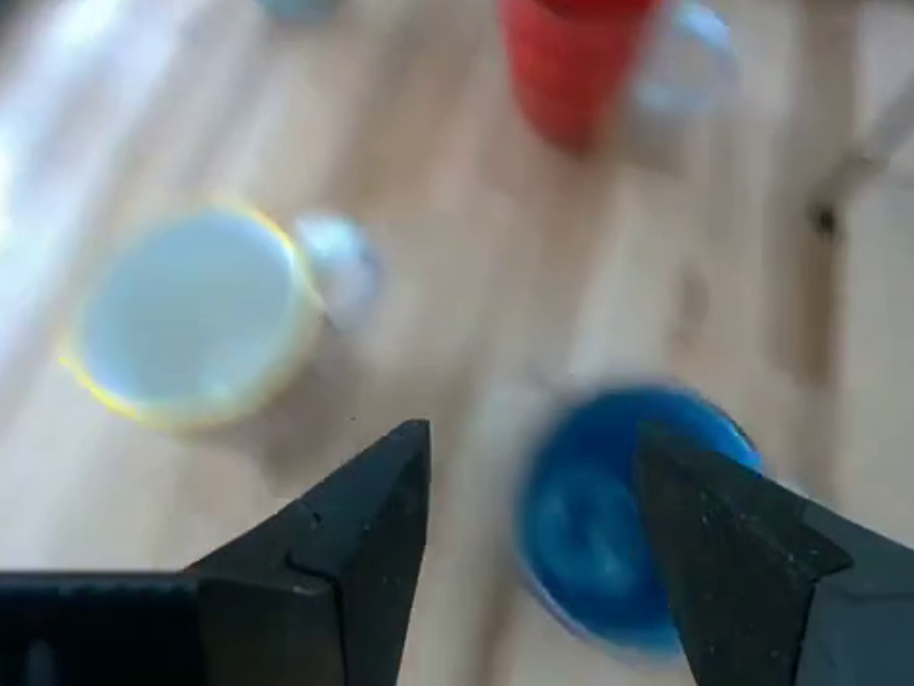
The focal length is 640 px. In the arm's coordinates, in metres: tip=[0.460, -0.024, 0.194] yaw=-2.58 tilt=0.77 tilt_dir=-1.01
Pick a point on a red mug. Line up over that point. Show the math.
Red mug: at (579, 24)
Going straight down, the gripper lands at: (507, 557)
Error right in the picture: about 0.030 m
Error up in the picture: about 0.209 m
Picture right, in the arm's axes = (cos(yaw), sin(yaw)) = (cos(-2.58), sin(-2.58)) = (-0.846, -0.533)
Picture up, in the arm's axes = (-sin(yaw), cos(yaw)) = (0.533, -0.846)
Move = error right * picture right + error up * picture up = 0.030 * (-0.846, -0.533) + 0.209 * (0.533, -0.846) = (0.086, -0.193) m
New position = tip + move = (0.460, -0.024) + (0.086, -0.193) = (0.546, -0.217) m
Distance to move = sqrt(0.086^2 + (-0.193)^2) = 0.211 m
Lined up to begin with (within 0.02 m)? 0.211 >= 0.02, so no
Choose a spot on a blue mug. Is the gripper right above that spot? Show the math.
Blue mug: at (608, 606)
Going straight down, the gripper lands at: (507, 557)
Error right in the picture: about 0.030 m
Error up in the picture: about -0.022 m
Picture right, in the arm's axes = (cos(yaw), sin(yaw)) = (cos(-2.58), sin(-2.58)) = (-0.846, -0.533)
Picture up, in the arm's axes = (-sin(yaw), cos(yaw)) = (0.533, -0.846)
Move = error right * picture right + error up * picture up = 0.030 * (-0.846, -0.533) + (-0.022) * (0.533, -0.846) = (-0.037, 0.003) m
New position = tip + move = (0.460, -0.024) + (-0.037, 0.003) = (0.423, -0.021) m
Distance to move = sqrt((-0.037)^2 + 0.003^2) = 0.037 m
Lined up (within 0.02 m)? 0.037 >= 0.02, so no
